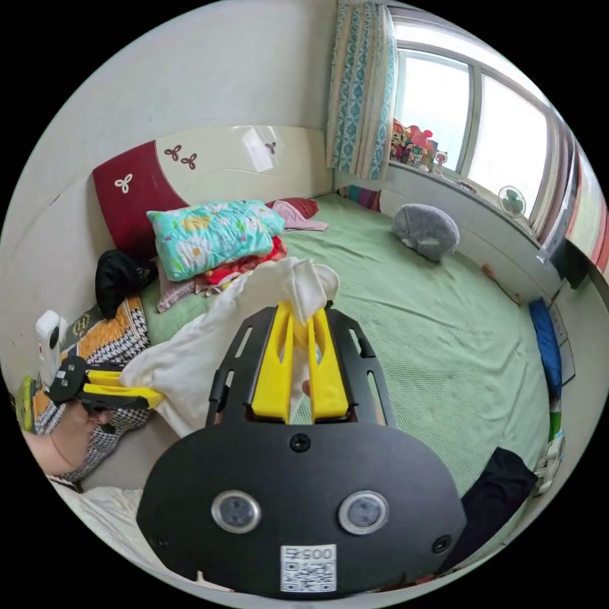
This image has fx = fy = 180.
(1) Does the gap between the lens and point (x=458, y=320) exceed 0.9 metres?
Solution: no
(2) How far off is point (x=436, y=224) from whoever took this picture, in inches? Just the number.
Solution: 27.6
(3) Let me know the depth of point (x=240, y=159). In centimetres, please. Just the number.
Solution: 72.1
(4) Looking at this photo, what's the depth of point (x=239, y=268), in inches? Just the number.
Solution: 25.1
